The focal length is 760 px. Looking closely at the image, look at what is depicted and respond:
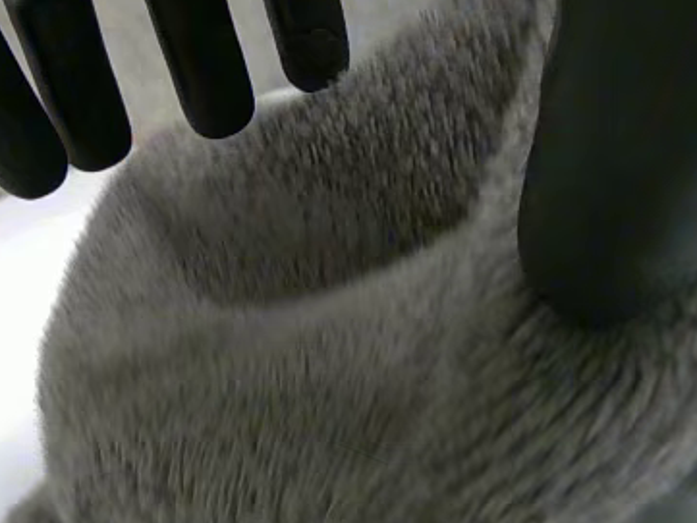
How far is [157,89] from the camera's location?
0.803 metres

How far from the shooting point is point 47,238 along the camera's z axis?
0.566 m

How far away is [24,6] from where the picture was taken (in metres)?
0.128

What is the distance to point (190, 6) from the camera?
5.71 inches

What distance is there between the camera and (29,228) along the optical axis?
1.929 feet
